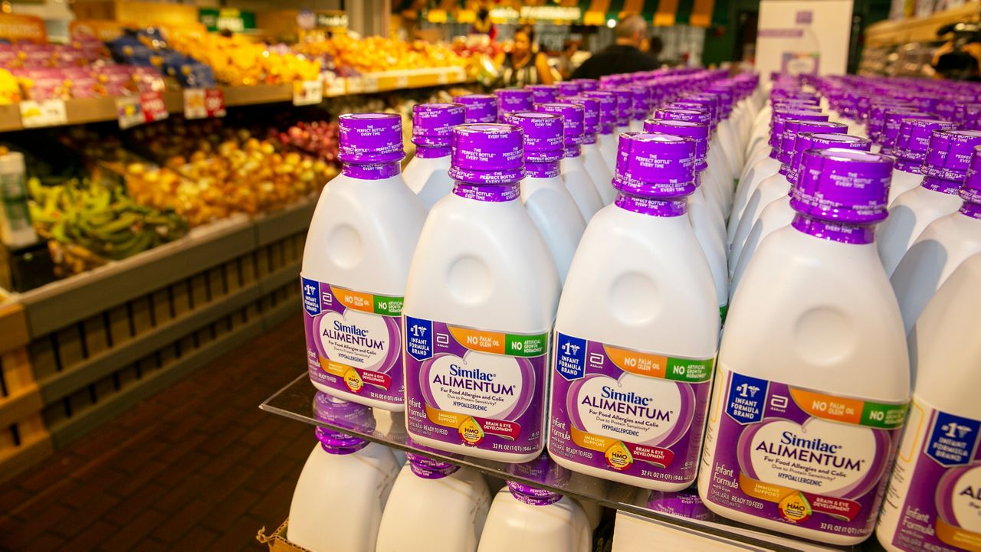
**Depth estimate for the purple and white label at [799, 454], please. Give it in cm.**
The purple and white label at [799, 454] appears at a camera distance of 48.9 centimeters.

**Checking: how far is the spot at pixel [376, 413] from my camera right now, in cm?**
Measured from the camera, the spot at pixel [376, 413] is 62.5 centimeters away.

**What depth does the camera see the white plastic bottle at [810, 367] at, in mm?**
The white plastic bottle at [810, 367] appears at a camera distance of 470 millimeters.

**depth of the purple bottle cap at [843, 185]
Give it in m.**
The depth of the purple bottle cap at [843, 185] is 0.442 meters.

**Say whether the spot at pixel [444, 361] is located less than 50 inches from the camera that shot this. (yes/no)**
yes

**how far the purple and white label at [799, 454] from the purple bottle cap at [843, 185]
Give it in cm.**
A string stretched from the purple and white label at [799, 454] to the purple bottle cap at [843, 185] would measure 16.7 centimeters.

